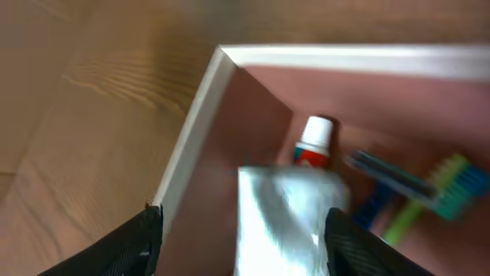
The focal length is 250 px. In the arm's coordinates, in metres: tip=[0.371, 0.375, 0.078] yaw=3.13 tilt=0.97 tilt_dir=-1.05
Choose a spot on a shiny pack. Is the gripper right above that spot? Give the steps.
Shiny pack: at (288, 211)
Going straight down, the gripper lands at: (298, 229)
Gap right in the image ≈ -0.004 m
Gap up in the image ≈ 0.010 m
Image right, in the arm's axes = (cos(yaw), sin(yaw)) = (cos(3.13), sin(3.13)) = (-1.000, 0.012)
Image up, in the arm's axes = (-sin(yaw), cos(yaw)) = (-0.012, -1.000)
Move = gap right * image right + gap up * image up = -0.004 * (-1.000, 0.012) + 0.010 * (-0.012, -1.000) = (0.004, -0.010) m
Goal = tip + move = (0.371, 0.375) + (0.004, -0.010) = (0.375, 0.365) m
Distance to move = sqrt(0.004^2 + (-0.010)^2) = 0.011 m
Lined up (within 0.02 m)? 0.011 < 0.02, so yes
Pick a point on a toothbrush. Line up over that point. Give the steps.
Toothbrush: at (429, 184)
Going straight down, the gripper lands at: (298, 229)
Gap right in the image ≈ 0.063 m
Gap up in the image ≈ 0.023 m
Image right, in the arm's axes = (cos(yaw), sin(yaw)) = (cos(3.13), sin(3.13)) = (-1.000, 0.012)
Image up, in the arm's axes = (-sin(yaw), cos(yaw)) = (-0.012, -1.000)
Move = gap right * image right + gap up * image up = 0.063 * (-1.000, 0.012) + 0.023 * (-0.012, -1.000) = (-0.063, -0.022) m
Goal = tip + move = (0.371, 0.375) + (-0.063, -0.022) = (0.308, 0.353) m
Distance to move = sqrt((-0.063)^2 + (-0.022)^2) = 0.067 m
Lined up already (within 0.02 m)? 0.067 >= 0.02, so no
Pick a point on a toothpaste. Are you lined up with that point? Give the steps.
Toothpaste: at (314, 142)
Going straight down, the gripper lands at: (298, 229)
Gap right in the image ≈ 0.009 m
Gap up in the image ≈ 0.052 m
Image right, in the arm's axes = (cos(yaw), sin(yaw)) = (cos(3.13), sin(3.13)) = (-1.000, 0.012)
Image up, in the arm's axes = (-sin(yaw), cos(yaw)) = (-0.012, -1.000)
Move = gap right * image right + gap up * image up = 0.009 * (-1.000, 0.012) + 0.052 * (-0.012, -1.000) = (-0.010, -0.052) m
Goal = tip + move = (0.371, 0.375) + (-0.010, -0.052) = (0.361, 0.323) m
Distance to move = sqrt((-0.010)^2 + (-0.052)^2) = 0.053 m
Lined up (within 0.02 m)? 0.053 >= 0.02, so no
